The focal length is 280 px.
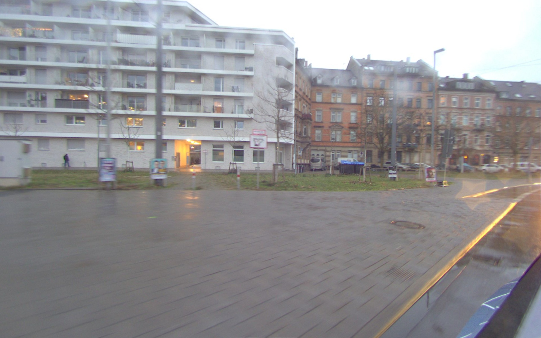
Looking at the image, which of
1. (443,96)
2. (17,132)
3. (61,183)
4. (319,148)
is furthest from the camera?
(443,96)

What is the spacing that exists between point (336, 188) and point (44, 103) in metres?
39.2

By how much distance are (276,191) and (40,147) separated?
38.9 metres

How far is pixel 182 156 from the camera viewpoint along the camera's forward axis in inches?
1670

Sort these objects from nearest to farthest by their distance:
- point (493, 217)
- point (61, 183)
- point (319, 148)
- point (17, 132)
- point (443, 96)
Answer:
1. point (493, 217)
2. point (61, 183)
3. point (17, 132)
4. point (319, 148)
5. point (443, 96)

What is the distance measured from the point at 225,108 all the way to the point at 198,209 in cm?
3141

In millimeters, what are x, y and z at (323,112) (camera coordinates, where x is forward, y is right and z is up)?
(54164, 10965, 9976)

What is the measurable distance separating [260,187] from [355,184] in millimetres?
6481

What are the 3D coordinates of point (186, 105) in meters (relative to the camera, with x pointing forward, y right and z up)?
(36.36, -10.48, 7.54)

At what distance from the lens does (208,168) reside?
1491 inches

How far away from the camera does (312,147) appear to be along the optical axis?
5408 cm

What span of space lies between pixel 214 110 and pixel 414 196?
30035 millimetres

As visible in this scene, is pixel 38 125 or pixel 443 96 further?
pixel 443 96

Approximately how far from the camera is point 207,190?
36.9ft

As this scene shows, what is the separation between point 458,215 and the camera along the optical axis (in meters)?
8.08

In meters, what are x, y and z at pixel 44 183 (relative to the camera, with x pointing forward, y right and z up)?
(12.49, -9.93, -0.78)

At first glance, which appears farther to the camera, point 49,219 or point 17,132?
point 17,132

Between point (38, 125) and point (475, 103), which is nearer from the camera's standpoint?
point (38, 125)

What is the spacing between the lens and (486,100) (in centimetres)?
5786

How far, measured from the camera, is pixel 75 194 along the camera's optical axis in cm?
973

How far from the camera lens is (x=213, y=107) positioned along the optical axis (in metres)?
37.1

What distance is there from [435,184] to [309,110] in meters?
36.4

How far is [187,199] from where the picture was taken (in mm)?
9056
